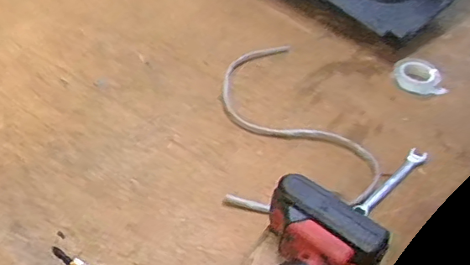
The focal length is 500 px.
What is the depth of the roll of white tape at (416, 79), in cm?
67.0
